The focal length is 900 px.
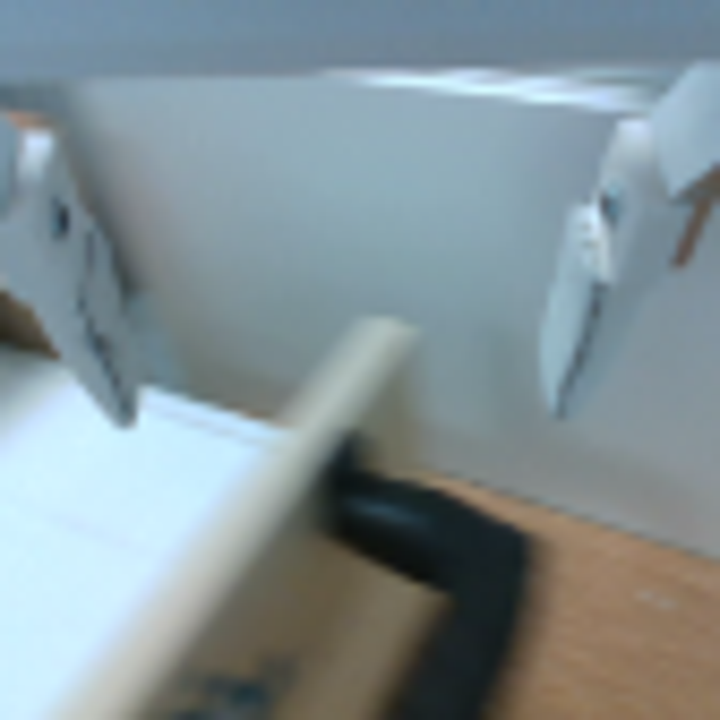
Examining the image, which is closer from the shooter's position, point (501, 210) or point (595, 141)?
point (595, 141)

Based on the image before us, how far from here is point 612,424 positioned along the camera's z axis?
31.7cm

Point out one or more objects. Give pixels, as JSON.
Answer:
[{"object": "black handle", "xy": [407, 535]}]

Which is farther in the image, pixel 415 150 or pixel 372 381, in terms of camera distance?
pixel 415 150

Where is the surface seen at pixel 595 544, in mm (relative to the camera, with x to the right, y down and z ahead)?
(83, 67, 331)

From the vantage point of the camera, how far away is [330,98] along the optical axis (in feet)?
0.968

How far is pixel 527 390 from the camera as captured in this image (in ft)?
1.078

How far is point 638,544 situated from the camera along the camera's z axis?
1.084 feet

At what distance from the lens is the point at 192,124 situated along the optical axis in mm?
337

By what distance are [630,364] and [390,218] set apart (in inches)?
3.72

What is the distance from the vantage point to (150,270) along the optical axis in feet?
1.324

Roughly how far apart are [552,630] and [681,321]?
0.110 m

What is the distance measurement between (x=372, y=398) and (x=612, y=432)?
0.398 feet

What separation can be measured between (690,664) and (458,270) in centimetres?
14.7

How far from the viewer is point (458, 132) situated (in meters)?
0.276

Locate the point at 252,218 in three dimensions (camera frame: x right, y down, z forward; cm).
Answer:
(-4.5, -5.5, 34.9)

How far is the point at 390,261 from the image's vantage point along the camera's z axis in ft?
1.064
